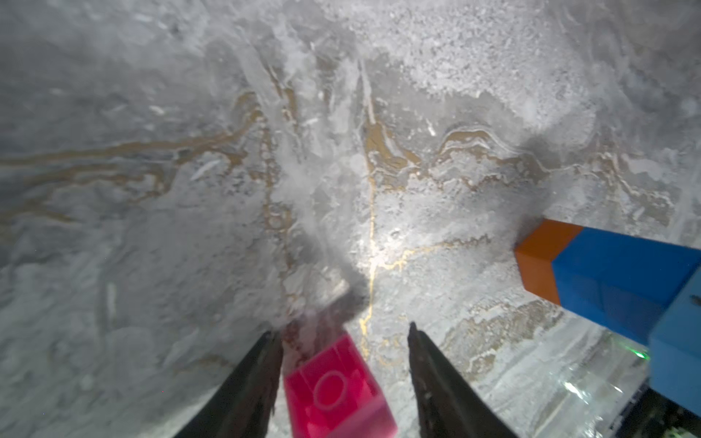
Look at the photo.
Relative to the camera, the pink square brick @ (337, 403) sits at a depth of 3.3 inches.
To line the gripper up with the pink square brick @ (337, 403), it needs to move 0.1 inches left.
